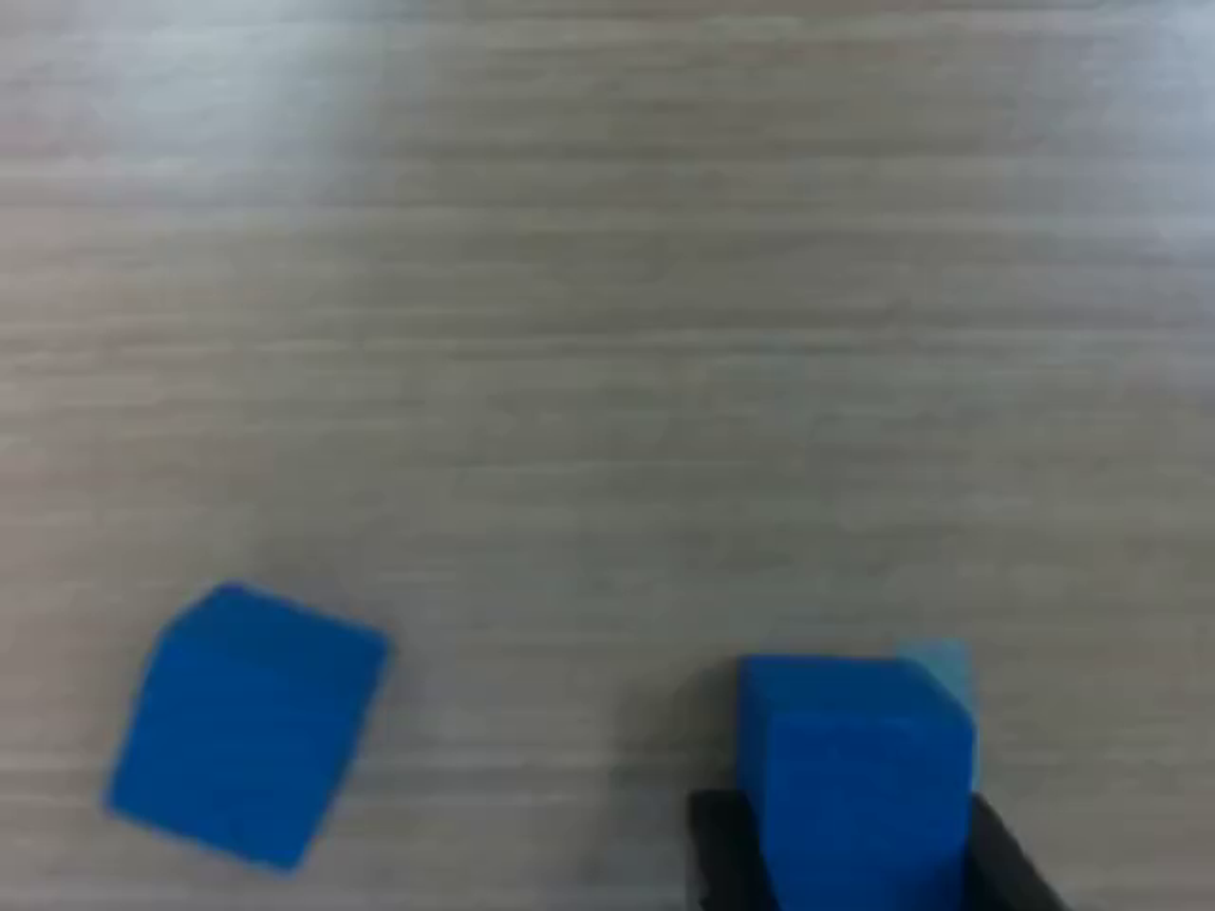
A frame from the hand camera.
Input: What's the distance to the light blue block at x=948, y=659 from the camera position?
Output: About 6.6 in from the camera.
